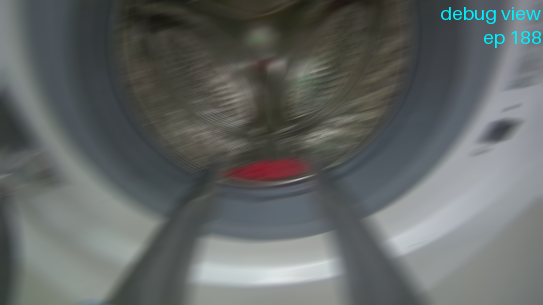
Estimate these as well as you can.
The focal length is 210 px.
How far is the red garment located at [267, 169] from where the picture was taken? 34 centimeters
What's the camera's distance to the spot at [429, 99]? 18 centimeters
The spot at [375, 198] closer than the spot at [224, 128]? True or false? True
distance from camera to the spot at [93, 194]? 21 centimeters
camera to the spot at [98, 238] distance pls 23 centimeters
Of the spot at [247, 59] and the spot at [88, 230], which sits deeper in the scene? The spot at [247, 59]
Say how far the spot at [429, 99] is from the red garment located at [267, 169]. 23 centimeters
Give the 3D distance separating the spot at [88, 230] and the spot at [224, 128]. 40 centimeters
